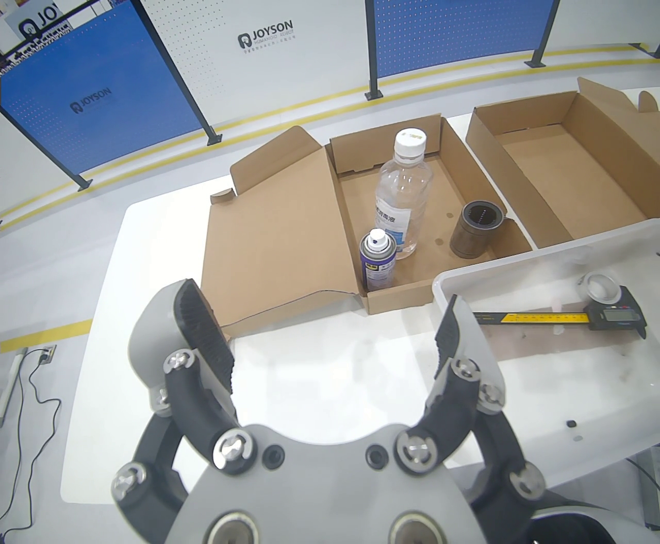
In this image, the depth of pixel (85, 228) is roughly 2.021 meters.
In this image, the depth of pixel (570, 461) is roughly 0.237 meters.
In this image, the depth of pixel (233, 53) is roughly 1.768 meters.
